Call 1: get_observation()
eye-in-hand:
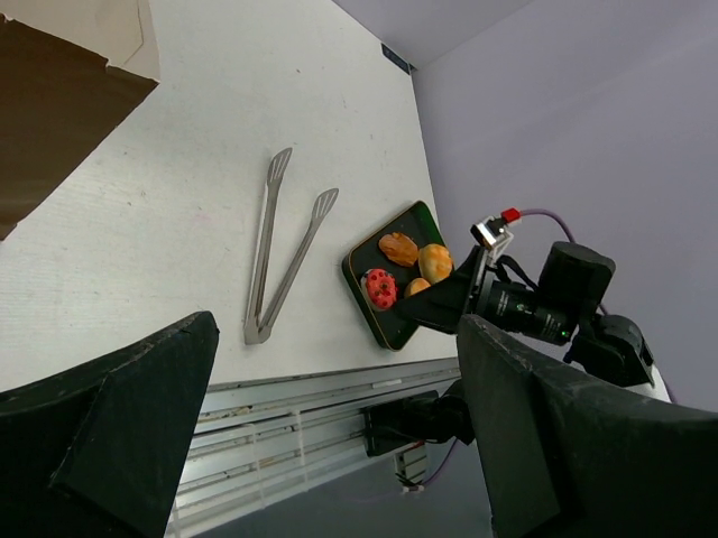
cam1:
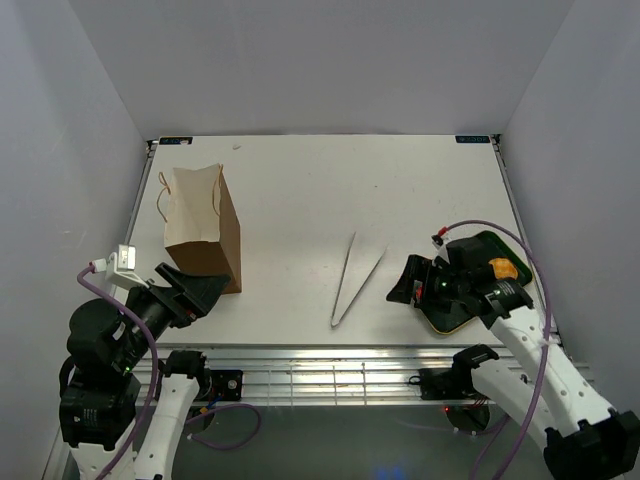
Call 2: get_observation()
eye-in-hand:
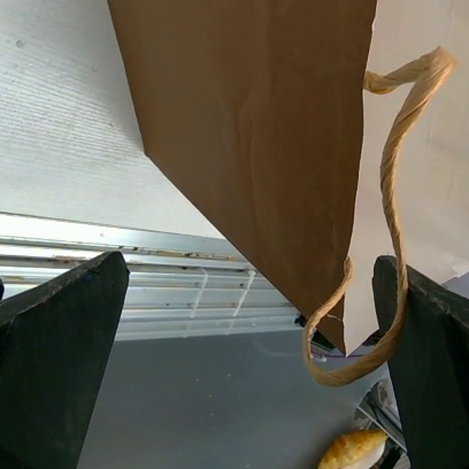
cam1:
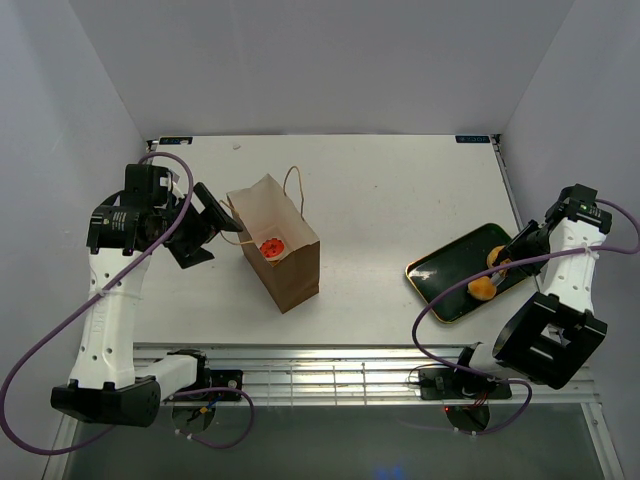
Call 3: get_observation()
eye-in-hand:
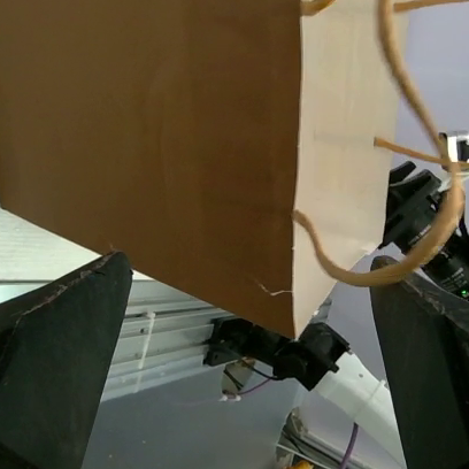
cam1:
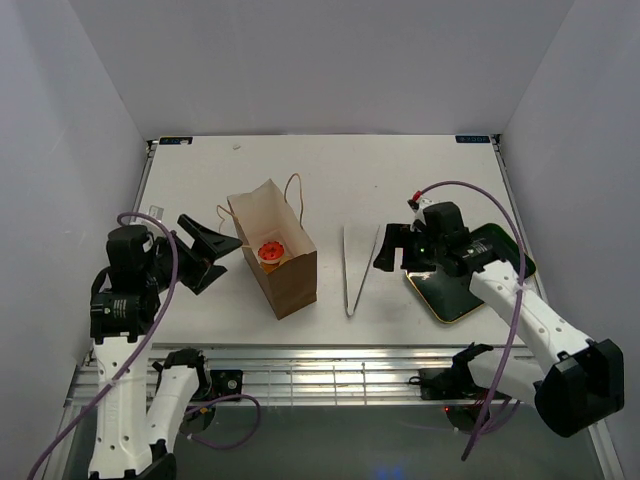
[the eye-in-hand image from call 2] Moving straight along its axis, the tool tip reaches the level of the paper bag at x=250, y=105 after 0.09 m.
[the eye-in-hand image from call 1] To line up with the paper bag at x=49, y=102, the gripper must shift left.
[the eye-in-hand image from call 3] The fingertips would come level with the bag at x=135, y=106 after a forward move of 0.09 m.
